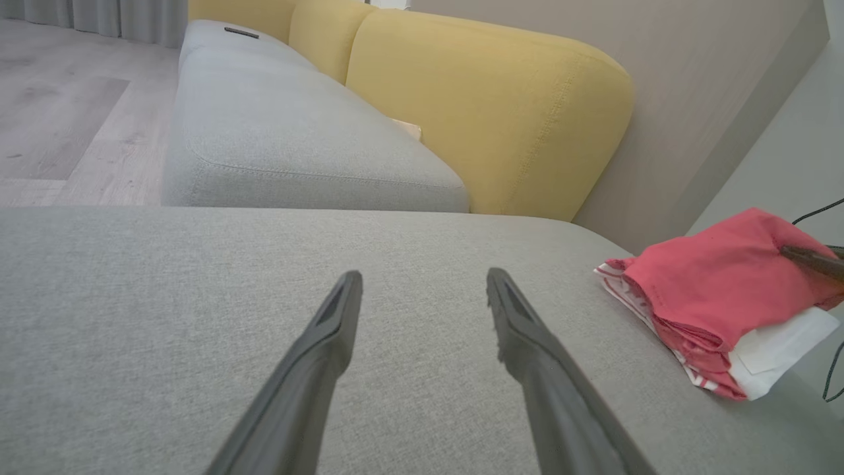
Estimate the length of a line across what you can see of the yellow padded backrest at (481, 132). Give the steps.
Actual size ≈ 42.7 cm
Opposite edges: (470, 196), (501, 25)
Size in pixels = sqrt((501 - 470)^2 + (196 - 25)^2) = 174 px
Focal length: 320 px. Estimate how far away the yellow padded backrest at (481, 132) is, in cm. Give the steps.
Depth = focal length * actual size / size in pixels = 320 * 42.7 / 174 = 78.5 cm
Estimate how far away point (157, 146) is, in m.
1.115
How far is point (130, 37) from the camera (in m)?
2.456
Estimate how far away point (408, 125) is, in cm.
98.8
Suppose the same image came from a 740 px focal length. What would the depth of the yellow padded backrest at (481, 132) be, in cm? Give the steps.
Depth = focal length * actual size / size in pixels = 740 * 42.7 / 174 = 181.6 cm
